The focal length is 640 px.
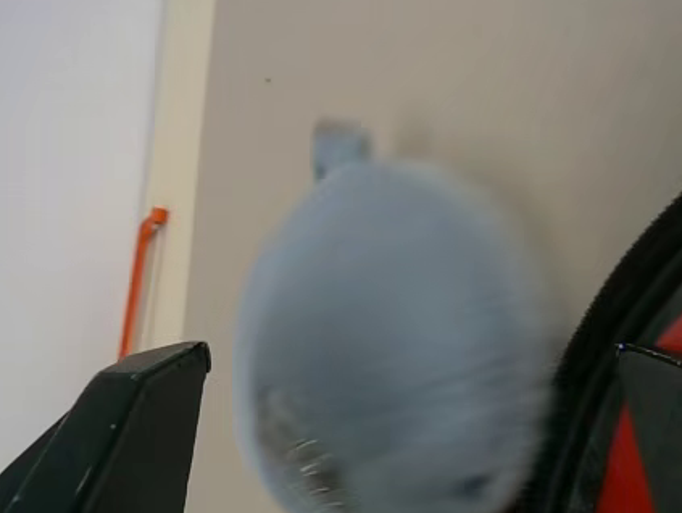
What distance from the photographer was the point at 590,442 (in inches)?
4.17

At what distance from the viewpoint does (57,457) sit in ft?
0.210

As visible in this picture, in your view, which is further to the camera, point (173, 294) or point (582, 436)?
point (173, 294)

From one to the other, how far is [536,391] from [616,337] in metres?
0.017

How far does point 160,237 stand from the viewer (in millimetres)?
425

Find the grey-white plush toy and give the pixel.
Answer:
(384, 371)

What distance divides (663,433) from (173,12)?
1.561 ft

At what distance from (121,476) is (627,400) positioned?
7.5 cm

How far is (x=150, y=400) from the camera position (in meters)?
0.076

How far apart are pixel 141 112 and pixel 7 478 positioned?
18.46 inches

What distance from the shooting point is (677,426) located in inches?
3.25

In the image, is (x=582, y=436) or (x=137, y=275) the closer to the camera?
(x=582, y=436)

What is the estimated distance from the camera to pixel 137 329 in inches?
17.29

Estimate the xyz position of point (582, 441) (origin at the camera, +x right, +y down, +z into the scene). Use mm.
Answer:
(42, 32, 107)

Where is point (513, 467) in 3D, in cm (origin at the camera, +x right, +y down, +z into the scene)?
(3.2, 3.9, 11.3)

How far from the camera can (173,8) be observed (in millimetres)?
484

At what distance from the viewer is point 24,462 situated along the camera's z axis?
0.064m
